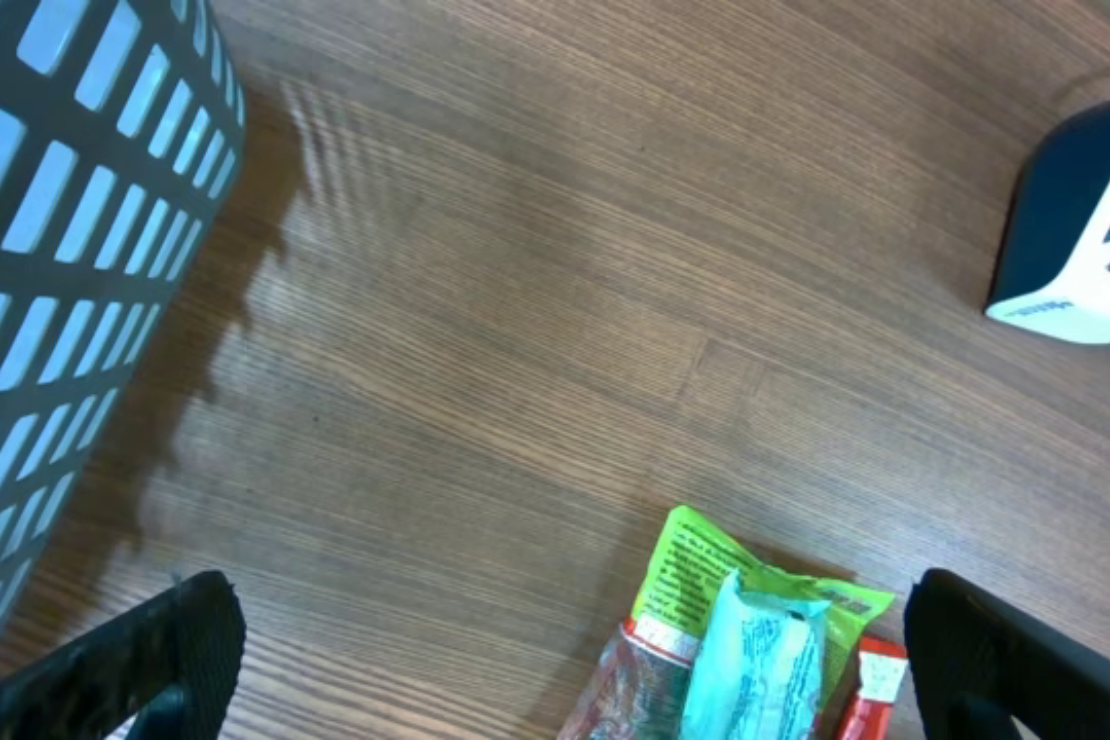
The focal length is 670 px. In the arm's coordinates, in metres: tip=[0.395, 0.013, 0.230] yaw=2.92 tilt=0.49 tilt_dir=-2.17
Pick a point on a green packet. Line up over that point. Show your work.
Green packet: pixel (695, 553)
Going straight down, the gripper lands at: (481, 435)
Gap right in the image ≈ 0.107 m
Gap up in the image ≈ -0.059 m
Image right, in the arm's axes = (cos(yaw), sin(yaw)) = (cos(2.92), sin(2.92)) = (-0.976, 0.220)
Image up, in the arm's axes = (-sin(yaw), cos(yaw)) = (-0.220, -0.976)
Move = gap right × image right + gap up × image up = 0.107 × (-0.976, 0.220) + (-0.059) × (-0.220, -0.976) = (-0.091, 0.081) m
Goal = tip + move = (0.395, 0.013) + (-0.091, 0.081) = (0.304, 0.094) m
Length of the move = √((-0.091)² + 0.081²) = 0.122 m
Lined up before moving (within 0.02 m)? 0.122 ≥ 0.02, so no
